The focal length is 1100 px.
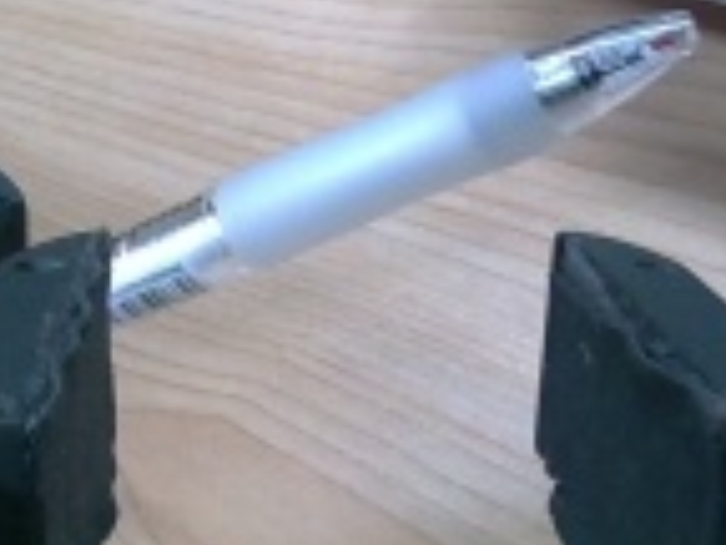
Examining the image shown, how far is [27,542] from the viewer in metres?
0.069

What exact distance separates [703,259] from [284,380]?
64mm

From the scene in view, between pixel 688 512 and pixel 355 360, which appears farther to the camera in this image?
pixel 355 360

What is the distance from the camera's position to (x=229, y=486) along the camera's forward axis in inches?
6.47

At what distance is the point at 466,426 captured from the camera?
6.19 inches

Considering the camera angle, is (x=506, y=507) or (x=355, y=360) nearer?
(x=506, y=507)

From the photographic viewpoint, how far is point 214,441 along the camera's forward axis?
0.560 ft

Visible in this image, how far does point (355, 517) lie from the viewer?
15.4 cm

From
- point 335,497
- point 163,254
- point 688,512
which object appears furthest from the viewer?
point 335,497

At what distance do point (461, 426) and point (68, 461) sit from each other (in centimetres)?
8.9

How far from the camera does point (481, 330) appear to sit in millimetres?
167

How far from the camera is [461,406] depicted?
160 millimetres

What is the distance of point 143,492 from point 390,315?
4.7 cm

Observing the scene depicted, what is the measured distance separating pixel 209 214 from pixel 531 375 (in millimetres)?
55

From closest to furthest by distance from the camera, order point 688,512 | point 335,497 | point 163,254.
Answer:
1. point 688,512
2. point 163,254
3. point 335,497

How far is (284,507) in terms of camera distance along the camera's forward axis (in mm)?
159

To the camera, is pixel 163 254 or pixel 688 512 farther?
pixel 163 254

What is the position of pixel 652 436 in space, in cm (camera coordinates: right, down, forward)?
(2.0, 1.2, 8.1)

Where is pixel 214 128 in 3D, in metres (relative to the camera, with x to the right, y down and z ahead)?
(-0.031, -0.029, 0.220)

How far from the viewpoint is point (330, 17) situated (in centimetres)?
23.0

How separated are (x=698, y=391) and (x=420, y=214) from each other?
0.369ft

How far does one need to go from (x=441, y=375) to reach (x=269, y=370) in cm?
2.9

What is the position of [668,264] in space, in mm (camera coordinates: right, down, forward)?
(25, -1, 95)
